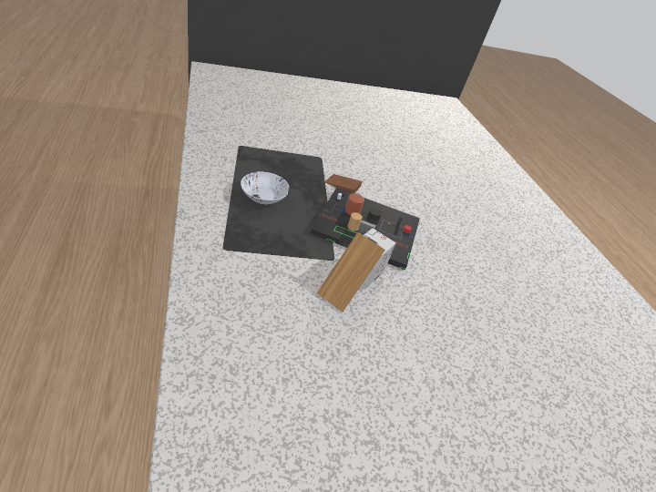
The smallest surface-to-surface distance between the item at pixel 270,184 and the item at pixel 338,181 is 11.8 cm.
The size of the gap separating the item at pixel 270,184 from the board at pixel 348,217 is 8.2 cm.
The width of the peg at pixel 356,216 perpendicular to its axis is 2.4 cm.
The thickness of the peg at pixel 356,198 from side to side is 3.5 cm.
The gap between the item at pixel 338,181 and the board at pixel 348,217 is 1.2 cm.
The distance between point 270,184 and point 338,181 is 17.3 cm.
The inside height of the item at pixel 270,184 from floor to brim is 2.4 cm.
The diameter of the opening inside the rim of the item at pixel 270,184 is 10.0 cm.
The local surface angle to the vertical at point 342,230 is 90 degrees.
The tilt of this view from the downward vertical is 49 degrees.
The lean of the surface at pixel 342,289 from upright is 44 degrees.
